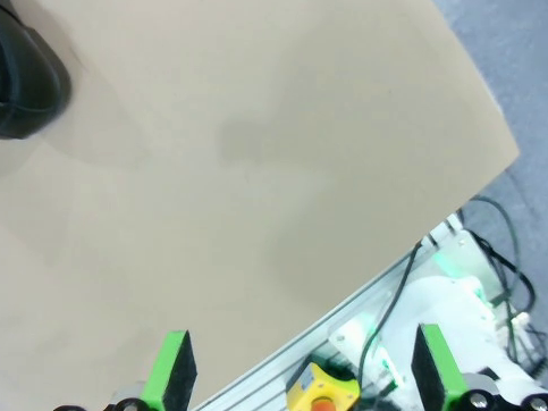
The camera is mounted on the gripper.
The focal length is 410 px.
Query: Camera distance of the yellow emergency button seen at <322, 400> (cm)?
Result: 51.6
Query: How far does the camera sit from the spot at <222, 24> (cm)?
Result: 29.8
Query: Tell me whether the spot at <251, 95> is closer to the camera than the spot at <412, 327>. (yes/no)
Result: Yes
